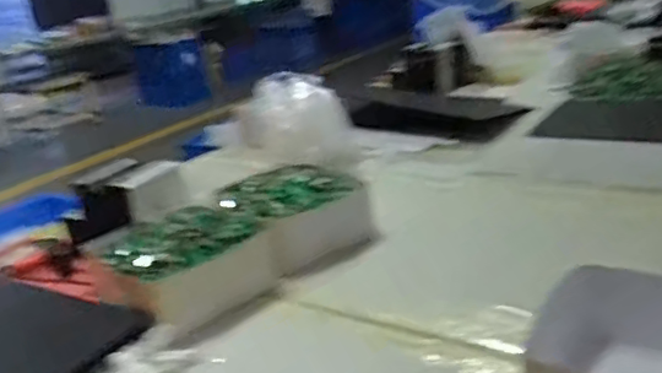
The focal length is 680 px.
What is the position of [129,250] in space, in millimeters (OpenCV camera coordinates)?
(-280, 89, 950)

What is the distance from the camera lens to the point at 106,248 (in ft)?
3.138

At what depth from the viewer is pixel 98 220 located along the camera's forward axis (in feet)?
3.588

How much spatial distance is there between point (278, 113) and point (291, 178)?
33.0 centimetres

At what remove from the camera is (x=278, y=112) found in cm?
143.1

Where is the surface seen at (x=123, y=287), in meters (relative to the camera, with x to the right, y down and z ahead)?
(-0.275, 0.134, 0.903)

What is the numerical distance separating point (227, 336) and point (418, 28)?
4.615 feet

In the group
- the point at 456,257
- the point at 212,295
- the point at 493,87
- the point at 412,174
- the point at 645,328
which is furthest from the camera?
the point at 493,87

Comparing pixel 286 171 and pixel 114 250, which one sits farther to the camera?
pixel 286 171

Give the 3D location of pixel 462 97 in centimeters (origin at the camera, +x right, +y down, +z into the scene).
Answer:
(39.3, -26.5, 203.9)

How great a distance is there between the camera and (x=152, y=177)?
1.089 m

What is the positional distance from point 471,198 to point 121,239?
600 millimetres

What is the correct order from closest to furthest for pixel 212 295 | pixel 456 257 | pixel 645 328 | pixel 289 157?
1. pixel 645 328
2. pixel 212 295
3. pixel 456 257
4. pixel 289 157

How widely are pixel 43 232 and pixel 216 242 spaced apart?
2.250 feet

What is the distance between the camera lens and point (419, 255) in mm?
1164

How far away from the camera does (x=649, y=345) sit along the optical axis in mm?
788

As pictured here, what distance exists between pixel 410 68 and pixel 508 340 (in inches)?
61.19

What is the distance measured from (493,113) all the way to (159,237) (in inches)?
47.83

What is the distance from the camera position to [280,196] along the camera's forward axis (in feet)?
3.547

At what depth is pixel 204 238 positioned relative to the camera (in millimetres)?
975

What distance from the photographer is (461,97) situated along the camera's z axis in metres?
2.047

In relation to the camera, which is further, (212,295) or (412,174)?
(412,174)

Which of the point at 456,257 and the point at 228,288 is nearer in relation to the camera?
the point at 228,288
